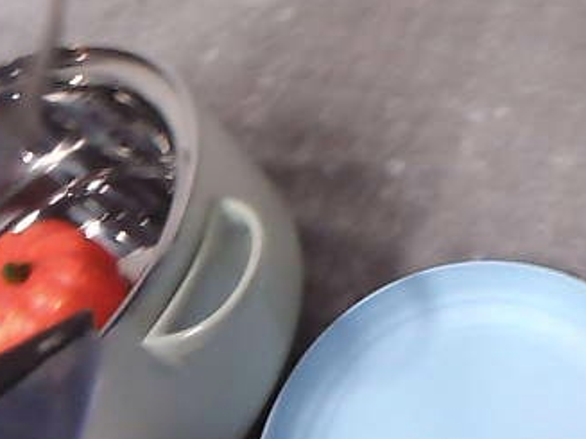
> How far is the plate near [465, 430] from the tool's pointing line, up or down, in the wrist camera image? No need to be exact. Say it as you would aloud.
Down by eighteen centimetres
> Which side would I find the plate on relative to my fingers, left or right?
Right
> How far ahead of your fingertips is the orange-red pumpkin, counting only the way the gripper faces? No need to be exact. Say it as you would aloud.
Twenty-two centimetres
